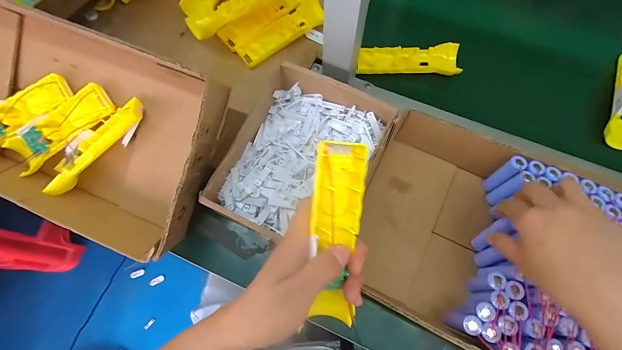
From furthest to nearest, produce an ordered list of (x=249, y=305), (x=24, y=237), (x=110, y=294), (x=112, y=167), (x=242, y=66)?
(x=110, y=294)
(x=24, y=237)
(x=242, y=66)
(x=112, y=167)
(x=249, y=305)

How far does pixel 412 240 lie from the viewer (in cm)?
39.4

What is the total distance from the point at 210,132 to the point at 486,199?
363 mm

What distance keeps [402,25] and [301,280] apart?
0.799m

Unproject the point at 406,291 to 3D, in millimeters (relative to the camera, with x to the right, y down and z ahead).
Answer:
(118, 144, 374)

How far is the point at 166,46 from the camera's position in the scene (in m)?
0.504

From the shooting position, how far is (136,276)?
1.116m

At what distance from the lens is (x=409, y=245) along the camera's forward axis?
0.393m

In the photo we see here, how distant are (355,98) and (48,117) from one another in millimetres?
405

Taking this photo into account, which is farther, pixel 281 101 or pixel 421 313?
pixel 281 101

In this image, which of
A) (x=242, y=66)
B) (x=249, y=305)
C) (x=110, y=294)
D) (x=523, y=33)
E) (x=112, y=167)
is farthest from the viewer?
(x=110, y=294)

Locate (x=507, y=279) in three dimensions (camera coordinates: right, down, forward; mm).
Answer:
(205, 109, 318)

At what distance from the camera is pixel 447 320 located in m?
0.363

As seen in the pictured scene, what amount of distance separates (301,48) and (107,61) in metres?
0.268

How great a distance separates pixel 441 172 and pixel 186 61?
424mm

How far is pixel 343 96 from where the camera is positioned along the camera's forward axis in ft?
1.317

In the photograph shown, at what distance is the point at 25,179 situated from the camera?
42.5 centimetres

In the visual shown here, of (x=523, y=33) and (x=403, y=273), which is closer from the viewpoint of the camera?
(x=403, y=273)

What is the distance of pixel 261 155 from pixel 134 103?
171 mm

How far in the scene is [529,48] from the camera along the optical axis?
2.504 feet

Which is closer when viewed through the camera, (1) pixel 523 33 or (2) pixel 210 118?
(2) pixel 210 118

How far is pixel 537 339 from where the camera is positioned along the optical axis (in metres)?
0.299

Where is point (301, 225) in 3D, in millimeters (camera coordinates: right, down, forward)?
(-8, 43, 257)
